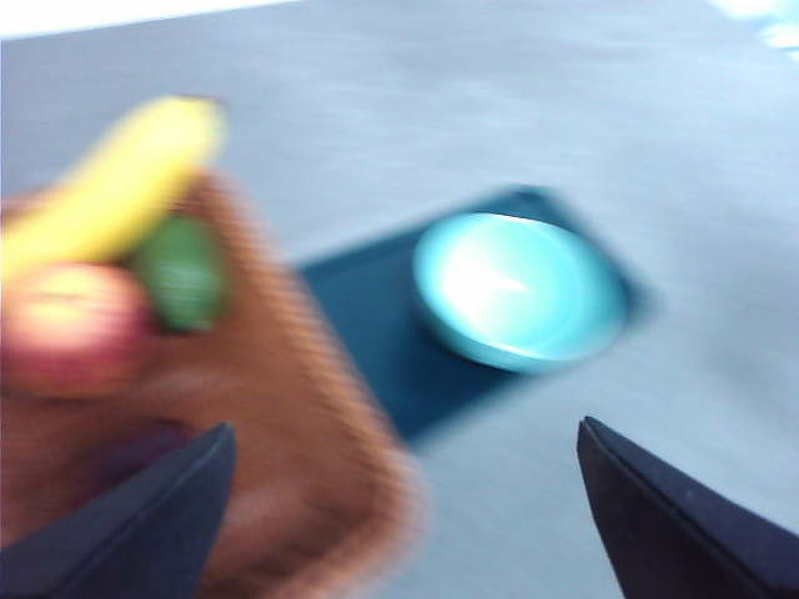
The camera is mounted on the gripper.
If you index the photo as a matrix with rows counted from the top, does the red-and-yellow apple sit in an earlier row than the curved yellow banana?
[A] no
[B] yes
A
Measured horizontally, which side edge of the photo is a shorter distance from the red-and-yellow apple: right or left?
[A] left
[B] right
A
